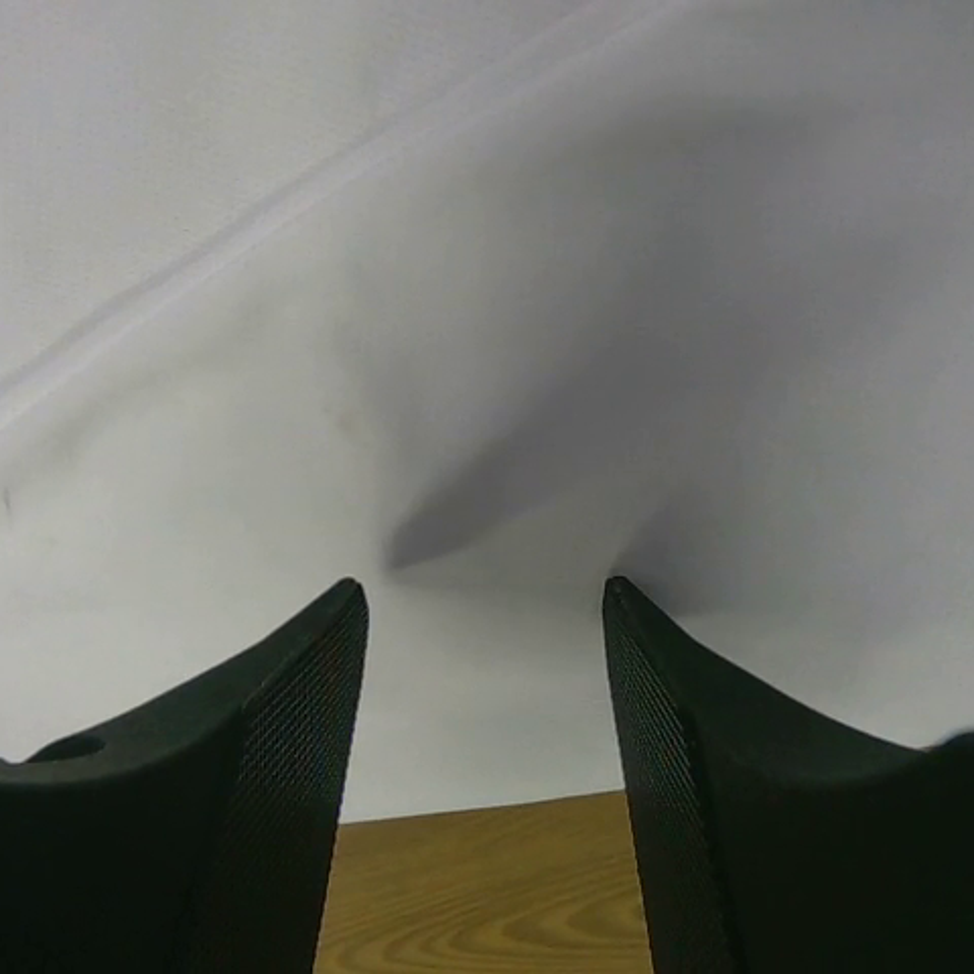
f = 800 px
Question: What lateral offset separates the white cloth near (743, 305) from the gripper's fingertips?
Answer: 4 cm right to line up with the white cloth near (743, 305).

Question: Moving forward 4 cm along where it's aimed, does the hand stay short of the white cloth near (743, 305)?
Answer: No.

